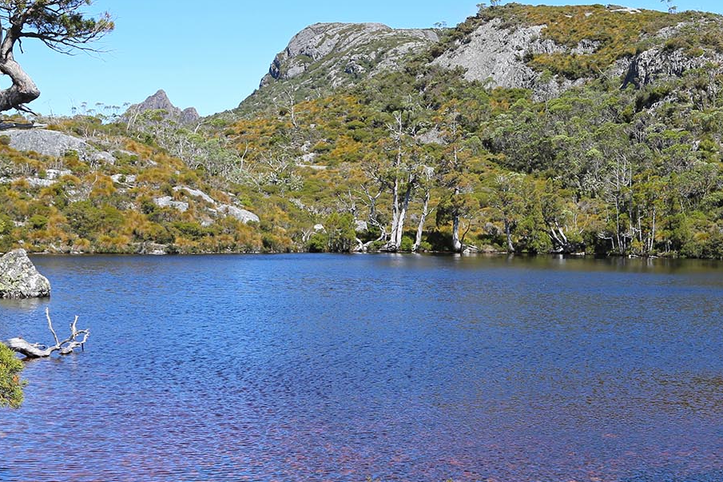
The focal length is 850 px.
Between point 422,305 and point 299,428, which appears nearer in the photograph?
point 299,428

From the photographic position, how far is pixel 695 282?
55281mm

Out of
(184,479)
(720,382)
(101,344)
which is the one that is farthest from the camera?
(101,344)

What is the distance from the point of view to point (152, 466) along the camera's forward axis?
15.7 m

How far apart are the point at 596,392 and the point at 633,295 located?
27.0 meters

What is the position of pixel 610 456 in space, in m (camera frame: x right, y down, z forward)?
(4.83, 4.17, 15.79)

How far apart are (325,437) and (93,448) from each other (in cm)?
448

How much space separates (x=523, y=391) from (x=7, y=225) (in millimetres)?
13042

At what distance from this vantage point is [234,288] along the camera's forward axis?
175 feet

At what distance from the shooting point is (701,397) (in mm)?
20876

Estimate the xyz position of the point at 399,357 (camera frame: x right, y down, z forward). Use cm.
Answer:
(135, 388, 2796)

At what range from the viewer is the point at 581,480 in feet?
46.9

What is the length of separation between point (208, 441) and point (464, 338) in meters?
16.1

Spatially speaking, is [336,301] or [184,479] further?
[336,301]

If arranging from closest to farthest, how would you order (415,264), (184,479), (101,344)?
(184,479), (101,344), (415,264)

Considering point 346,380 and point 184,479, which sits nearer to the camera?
point 184,479

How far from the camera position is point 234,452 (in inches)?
659

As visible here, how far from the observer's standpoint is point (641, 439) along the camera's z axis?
1704cm

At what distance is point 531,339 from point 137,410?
53.7 ft

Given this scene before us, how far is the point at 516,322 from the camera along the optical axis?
36714 millimetres

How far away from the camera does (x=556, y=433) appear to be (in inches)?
699

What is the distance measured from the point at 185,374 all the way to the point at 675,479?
15194mm

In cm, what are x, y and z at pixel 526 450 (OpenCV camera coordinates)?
(330, 417, 1646)
